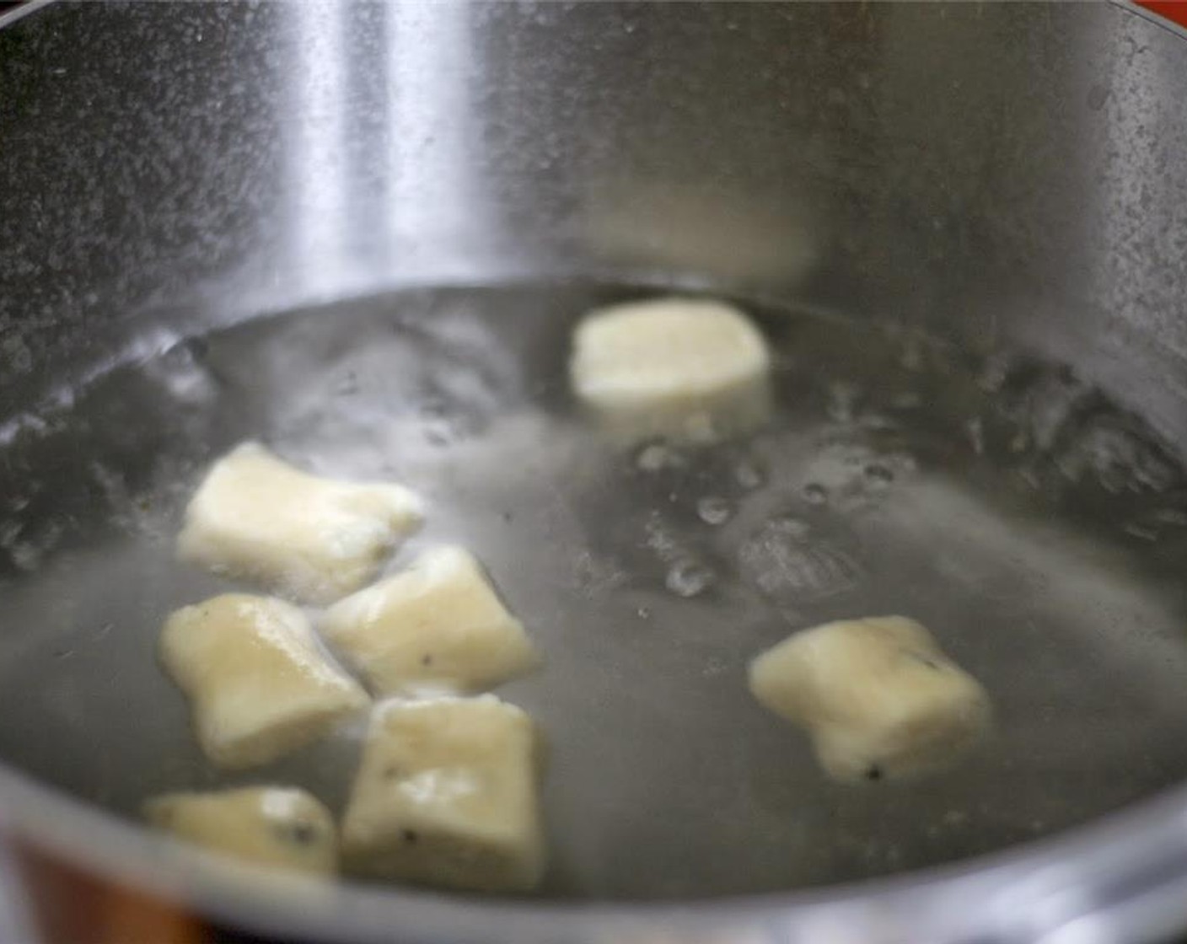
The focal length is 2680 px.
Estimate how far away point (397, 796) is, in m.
0.270
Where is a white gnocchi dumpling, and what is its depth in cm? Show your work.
Location: (294, 526)
Edge pixels: (185, 514), (409, 533)
Size in pixels = sqrt((409 - 185)^2 + (533 - 514)^2) = 225 px
Real size: about 2.6 cm
Depth = focal length * real size / size in pixels = 2680 * 2.6 / 225 = 31.0 cm
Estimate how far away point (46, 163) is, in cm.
33.1
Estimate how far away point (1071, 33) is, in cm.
33.1
